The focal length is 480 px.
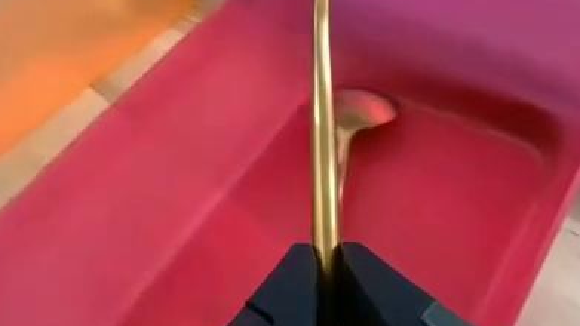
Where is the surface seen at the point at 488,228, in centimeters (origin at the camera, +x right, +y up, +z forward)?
(7.3, -2.4, 17.8)

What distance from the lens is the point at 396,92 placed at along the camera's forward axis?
21.6 centimetres

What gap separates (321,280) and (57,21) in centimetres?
21.2

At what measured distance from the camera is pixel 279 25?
0.200 metres

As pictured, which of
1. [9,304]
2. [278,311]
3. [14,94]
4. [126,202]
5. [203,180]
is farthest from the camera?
[14,94]

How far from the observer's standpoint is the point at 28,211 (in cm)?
15.2

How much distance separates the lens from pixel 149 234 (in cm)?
18.9

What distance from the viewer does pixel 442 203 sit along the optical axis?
0.614ft

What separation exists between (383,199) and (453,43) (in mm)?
65

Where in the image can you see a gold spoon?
(319, 92)

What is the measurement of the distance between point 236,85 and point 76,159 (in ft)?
0.224

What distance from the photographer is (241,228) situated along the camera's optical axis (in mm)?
195

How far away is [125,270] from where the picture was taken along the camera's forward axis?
0.187m

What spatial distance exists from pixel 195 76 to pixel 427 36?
0.091 metres

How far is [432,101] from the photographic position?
21.0 cm

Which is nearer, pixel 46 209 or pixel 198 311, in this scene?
pixel 46 209

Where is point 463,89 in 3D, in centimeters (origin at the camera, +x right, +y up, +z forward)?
(7.1, 3.0, 20.0)

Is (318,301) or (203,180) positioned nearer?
(318,301)
